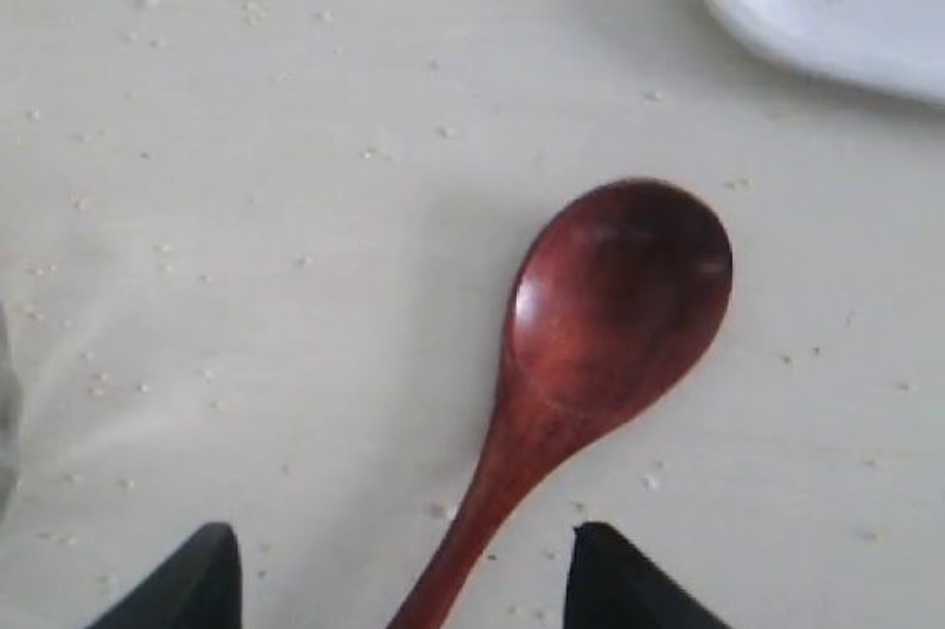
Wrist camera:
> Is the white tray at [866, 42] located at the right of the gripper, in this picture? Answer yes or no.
yes
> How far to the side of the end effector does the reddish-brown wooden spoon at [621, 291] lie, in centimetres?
right by 5
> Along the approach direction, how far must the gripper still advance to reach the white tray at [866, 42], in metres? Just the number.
0.09
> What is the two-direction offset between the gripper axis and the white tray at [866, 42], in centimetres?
right by 10 and up by 7
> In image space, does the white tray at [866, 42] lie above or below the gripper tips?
above
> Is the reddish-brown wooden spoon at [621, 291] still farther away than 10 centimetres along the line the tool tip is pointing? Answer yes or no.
no
